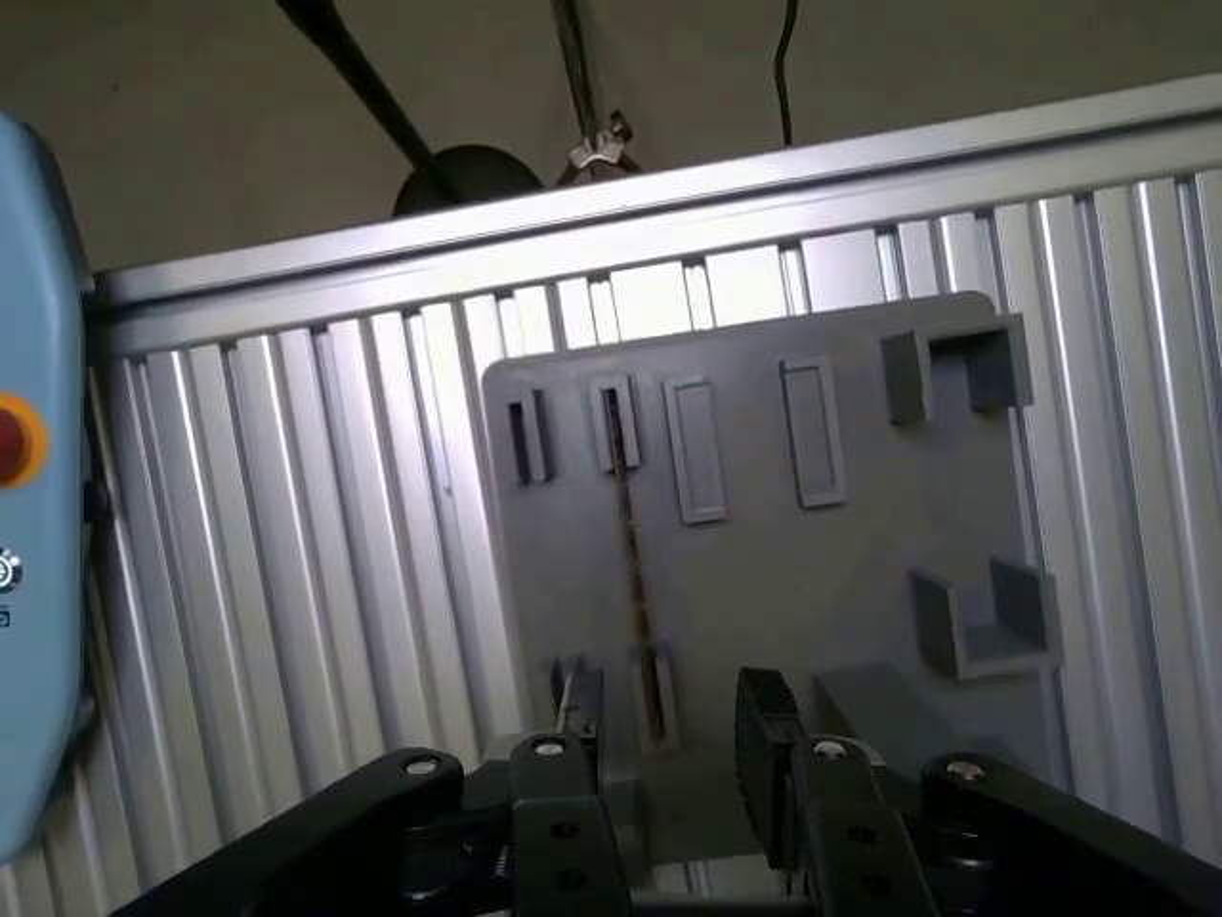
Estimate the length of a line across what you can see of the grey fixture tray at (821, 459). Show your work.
Actual span ≈ 20.6 cm
Edge pixels: (517, 622), (1021, 546)
Span in pixels = sqrt((1021 - 517)^2 + (622 - 546)^2) = 510 px
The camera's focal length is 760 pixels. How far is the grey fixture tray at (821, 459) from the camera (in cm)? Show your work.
Depth = focal length * actual span / span in pixels = 760 * 20.6 / 510 = 30.7 cm
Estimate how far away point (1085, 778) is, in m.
0.311
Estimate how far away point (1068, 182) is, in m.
0.301
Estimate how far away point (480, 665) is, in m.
0.319
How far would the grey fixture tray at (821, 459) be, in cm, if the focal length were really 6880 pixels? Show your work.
Depth = focal length * actual span / span in pixels = 6880 * 20.6 / 510 = 277.9 cm
